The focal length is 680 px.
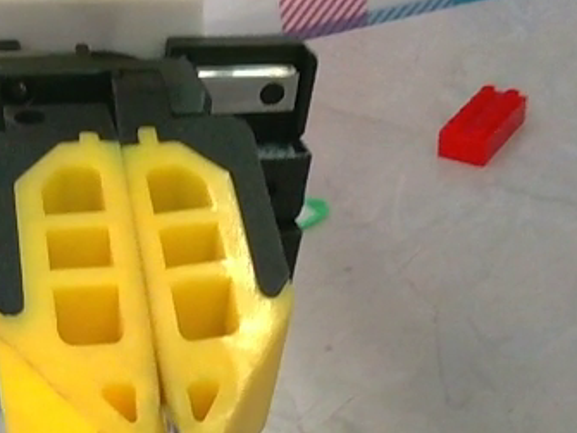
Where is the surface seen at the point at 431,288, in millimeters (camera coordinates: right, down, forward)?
(75, 39, 377)

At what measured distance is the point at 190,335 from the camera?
112 mm

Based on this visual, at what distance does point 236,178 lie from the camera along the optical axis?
0.414ft

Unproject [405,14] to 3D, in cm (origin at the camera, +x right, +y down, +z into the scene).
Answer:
(11.6, -20.4, 73.7)

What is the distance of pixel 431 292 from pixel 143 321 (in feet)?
0.948

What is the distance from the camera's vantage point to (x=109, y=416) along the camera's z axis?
0.093 meters

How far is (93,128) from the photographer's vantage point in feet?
0.423

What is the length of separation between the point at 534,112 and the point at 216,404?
17.95 inches

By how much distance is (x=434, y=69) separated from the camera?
1.900ft

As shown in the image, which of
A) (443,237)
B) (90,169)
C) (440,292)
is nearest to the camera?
(90,169)

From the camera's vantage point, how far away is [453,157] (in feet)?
1.541

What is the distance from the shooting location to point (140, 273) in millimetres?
109

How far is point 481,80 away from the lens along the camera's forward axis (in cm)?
55.6

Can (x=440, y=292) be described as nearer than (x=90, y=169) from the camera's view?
No

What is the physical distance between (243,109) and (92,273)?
0.071m

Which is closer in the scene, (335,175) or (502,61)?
(335,175)

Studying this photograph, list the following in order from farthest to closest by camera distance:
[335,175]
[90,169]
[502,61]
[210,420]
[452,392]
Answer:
[502,61] → [335,175] → [452,392] → [90,169] → [210,420]

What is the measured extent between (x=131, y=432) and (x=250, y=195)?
0.049 metres

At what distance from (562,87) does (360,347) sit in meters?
0.289

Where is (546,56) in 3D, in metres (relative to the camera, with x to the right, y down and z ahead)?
(0.197, -0.123, 0.574)

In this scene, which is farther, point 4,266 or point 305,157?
point 305,157

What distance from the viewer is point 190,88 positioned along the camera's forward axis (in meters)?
0.141
